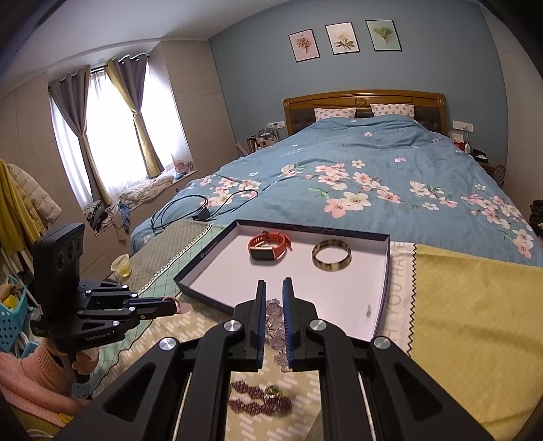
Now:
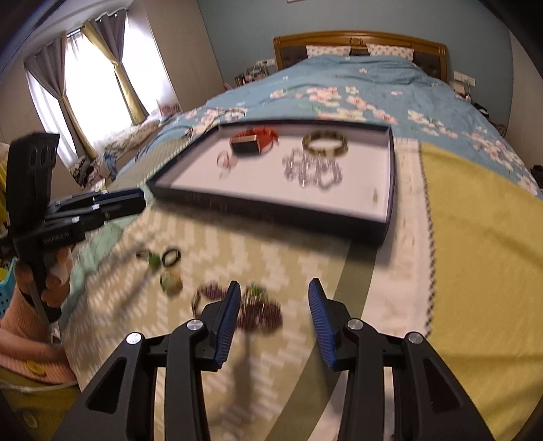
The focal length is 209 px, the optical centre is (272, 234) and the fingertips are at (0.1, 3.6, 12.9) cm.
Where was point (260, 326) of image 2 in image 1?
[276, 412]
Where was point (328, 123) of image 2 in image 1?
[335, 232]
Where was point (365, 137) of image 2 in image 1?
[367, 245]
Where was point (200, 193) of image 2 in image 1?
[227, 306]
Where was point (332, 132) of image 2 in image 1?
[338, 240]
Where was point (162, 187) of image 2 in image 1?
[188, 287]
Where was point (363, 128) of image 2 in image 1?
[365, 236]
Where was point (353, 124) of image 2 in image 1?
[357, 232]
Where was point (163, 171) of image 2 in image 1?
[188, 269]
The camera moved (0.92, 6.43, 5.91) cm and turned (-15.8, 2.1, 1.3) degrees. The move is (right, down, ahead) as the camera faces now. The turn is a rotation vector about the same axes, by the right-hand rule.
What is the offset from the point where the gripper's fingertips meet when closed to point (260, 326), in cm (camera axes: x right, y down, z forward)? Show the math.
Match in image 1: (276, 412)
Lens distortion: too large to triangulate
Depth by eye ≈ 13.3 cm
Right of the camera ≈ -0.8 cm
Down from the camera ≈ 6.2 cm
From the fingertips = (right, down, depth) - fingertips = (-0.8, 6.2, 13.3) - (0.1, 3.6, 12.9) = (-0.9, 2.6, 0.4) cm
If I closed now, would that point be between the fingertips? no
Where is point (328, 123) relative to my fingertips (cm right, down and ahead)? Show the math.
Match in image 1: (335, 232)
Lens distortion: too large to triangulate
Depth by eye ≈ 26.6 cm
Right of the camera ≈ 8.1 cm
Down from the camera ≈ -16.2 cm
From the fingertips = (right, down, depth) - fingertips = (8.1, -16.2, 26.6) - (0.1, 3.6, 12.9) = (8.0, -19.8, 13.7) cm
If I closed now, would that point be between the fingertips? no
